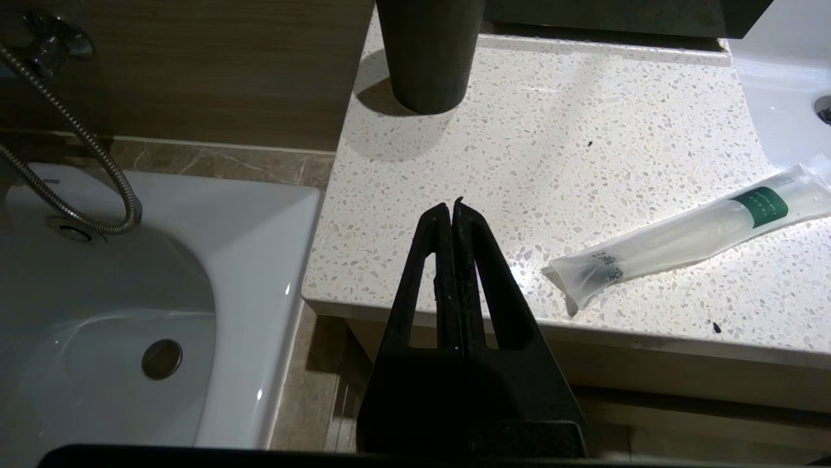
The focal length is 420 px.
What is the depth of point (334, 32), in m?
0.453
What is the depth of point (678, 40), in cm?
36.6
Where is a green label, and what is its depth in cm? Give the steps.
Location: (766, 205)
Endpoints: (754, 188), (767, 222)
Size in pixels = sqrt((767 - 754)^2 + (222 - 188)^2) = 36 px
Actual size ≈ 2.5 cm
Depth = focal length * actual size / size in pixels = 420 * 2.5 / 36 = 29.2 cm
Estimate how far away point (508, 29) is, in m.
0.377
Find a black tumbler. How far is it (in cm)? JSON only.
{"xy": [428, 26], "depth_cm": 26.0}
